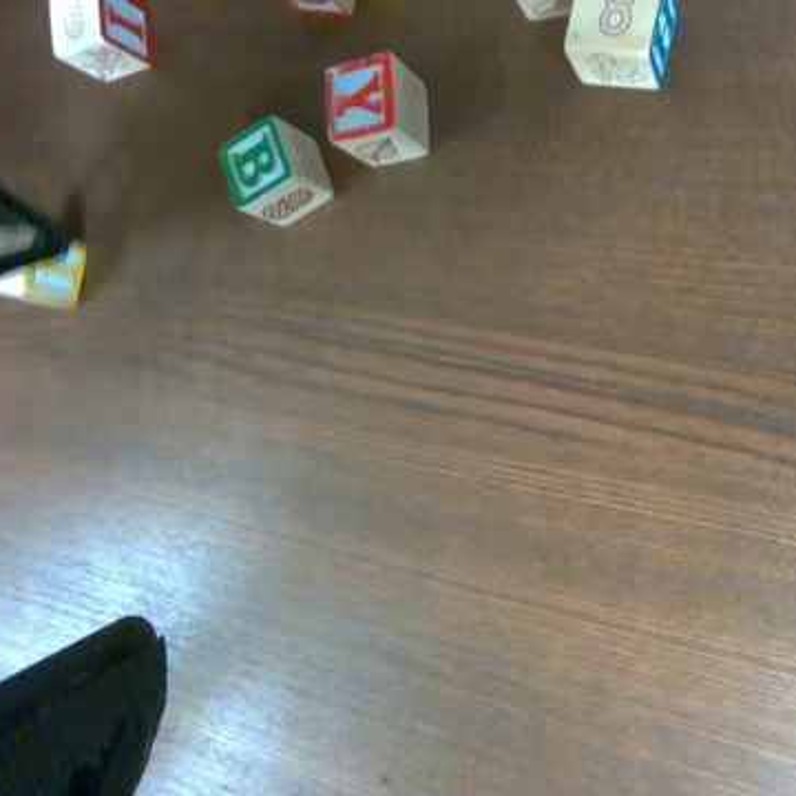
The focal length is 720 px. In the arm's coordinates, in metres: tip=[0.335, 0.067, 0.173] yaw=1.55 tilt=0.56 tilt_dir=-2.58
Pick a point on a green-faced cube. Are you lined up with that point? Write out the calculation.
Green-faced cube: pixel (277, 177)
Going straight down, the gripper lands at: (667, 504)
Error right in the picture: about -0.154 m
Error up in the picture: about 0.131 m
Picture right, in the arm's axes = (cos(yaw), sin(yaw)) = (cos(1.55), sin(1.55)) = (0.021, 1.000)
Picture up, in the arm's axes = (-sin(yaw), cos(yaw)) = (-1.000, 0.021)
Move = error right * picture right + error up * picture up = -0.154 * (0.021, 1.000) + 0.131 * (-1.000, 0.021) = (-0.134, -0.151) m
Goal = tip + move = (0.335, 0.067) + (-0.134, -0.151) = (0.201, -0.084) m
Length of the move = sqrt((-0.134)^2 + (-0.151)^2) = 0.202 m
Lined up (within 0.02 m)? 0.202 >= 0.02, so no
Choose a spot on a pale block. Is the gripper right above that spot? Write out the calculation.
Pale block: pixel (374, 91)
Going straight down, the gripper lands at: (667, 504)
Error right in the picture: about -0.108 m
Error up in the picture: about 0.160 m
Picture right, in the arm's axes = (cos(yaw), sin(yaw)) = (cos(1.55), sin(1.55)) = (0.021, 1.000)
Picture up, in the arm's axes = (-sin(yaw), cos(yaw)) = (-1.000, 0.021)
Move = error right * picture right + error up * picture up = -0.108 * (0.021, 1.000) + 0.160 * (-1.000, 0.021) = (-0.162, -0.105) m
Goal = tip + move = (0.335, 0.067) + (-0.162, -0.105) = (0.173, -0.038) m
Length of the move = sqrt((-0.162)^2 + (-0.105)^2) = 0.193 m
Lined up (within 0.02 m)? 0.193 >= 0.02, so no
